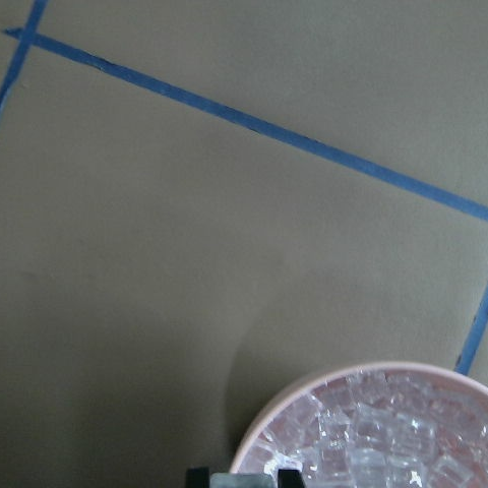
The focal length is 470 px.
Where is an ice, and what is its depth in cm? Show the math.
Pixel: (449, 473)
Edges: (430, 471), (471, 471)
Span in pixels = 471 - 430 = 41 px
Real span ~ 2.7 cm
Depth = focal length * real span / span in pixels = 470 * 2.7 / 41 = 31.0 cm
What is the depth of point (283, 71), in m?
0.361
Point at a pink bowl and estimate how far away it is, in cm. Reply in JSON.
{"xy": [433, 373], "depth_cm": 26.3}
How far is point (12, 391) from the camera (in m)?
0.367
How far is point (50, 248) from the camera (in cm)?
36.6
